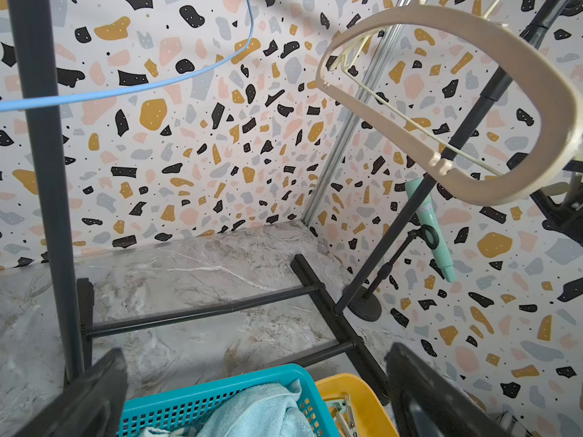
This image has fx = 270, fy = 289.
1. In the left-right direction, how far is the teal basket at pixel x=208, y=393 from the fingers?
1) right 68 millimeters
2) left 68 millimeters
2)
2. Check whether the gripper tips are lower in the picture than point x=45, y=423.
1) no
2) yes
1)
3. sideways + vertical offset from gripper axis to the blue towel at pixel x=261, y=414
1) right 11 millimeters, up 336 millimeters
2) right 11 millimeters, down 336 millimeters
2)
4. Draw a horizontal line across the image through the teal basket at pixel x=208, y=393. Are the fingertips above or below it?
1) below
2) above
2)
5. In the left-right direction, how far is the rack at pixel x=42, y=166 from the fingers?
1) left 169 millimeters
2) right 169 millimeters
1)
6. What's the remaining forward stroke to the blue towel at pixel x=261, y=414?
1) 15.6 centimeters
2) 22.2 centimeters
1)
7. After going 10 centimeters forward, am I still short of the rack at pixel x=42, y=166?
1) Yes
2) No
1)
